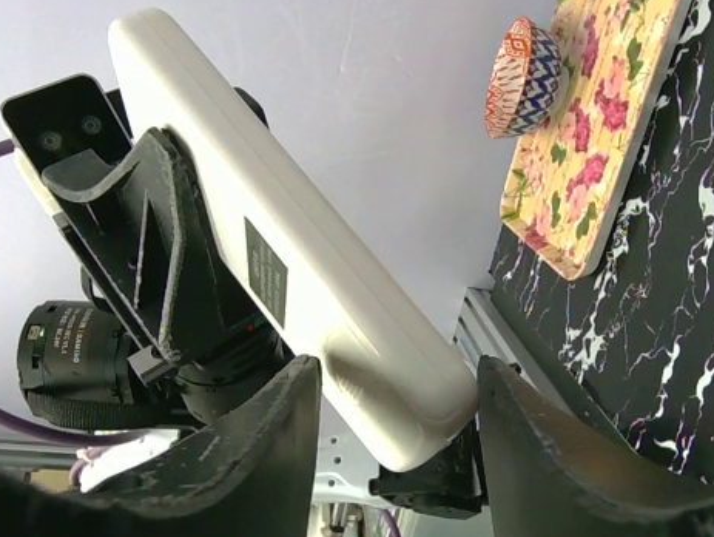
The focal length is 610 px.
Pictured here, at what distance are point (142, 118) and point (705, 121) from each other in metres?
0.364

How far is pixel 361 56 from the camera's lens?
0.660 m

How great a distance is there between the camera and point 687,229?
0.385 metres

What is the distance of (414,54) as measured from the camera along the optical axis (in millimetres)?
662

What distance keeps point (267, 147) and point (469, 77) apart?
580 millimetres

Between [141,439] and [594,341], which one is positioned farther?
[594,341]

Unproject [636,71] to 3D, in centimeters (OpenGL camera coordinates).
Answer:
(22.1, 15.6, -46.5)

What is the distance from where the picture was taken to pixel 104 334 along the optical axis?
0.294 m

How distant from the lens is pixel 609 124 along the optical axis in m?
0.492

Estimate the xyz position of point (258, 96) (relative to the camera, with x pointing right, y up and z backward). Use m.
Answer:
(-0.105, 0.185, -0.670)

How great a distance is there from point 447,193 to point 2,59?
484 mm

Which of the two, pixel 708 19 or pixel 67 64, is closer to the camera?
pixel 708 19

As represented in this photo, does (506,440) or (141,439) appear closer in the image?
(506,440)

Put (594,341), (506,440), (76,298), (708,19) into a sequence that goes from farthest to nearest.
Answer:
(76,298) > (594,341) > (708,19) > (506,440)

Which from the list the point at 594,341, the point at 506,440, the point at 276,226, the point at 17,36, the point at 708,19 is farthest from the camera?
the point at 17,36

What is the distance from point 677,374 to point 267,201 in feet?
1.113

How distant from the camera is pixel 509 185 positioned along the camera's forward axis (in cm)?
66.3

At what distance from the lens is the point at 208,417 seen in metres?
0.298

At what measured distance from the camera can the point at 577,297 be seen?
51.2 centimetres

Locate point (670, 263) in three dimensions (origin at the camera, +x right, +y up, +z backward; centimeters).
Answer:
(21.5, 0.4, -39.7)

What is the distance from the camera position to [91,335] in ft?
0.965

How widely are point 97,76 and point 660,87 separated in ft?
1.766

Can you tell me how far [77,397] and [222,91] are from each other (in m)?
0.207
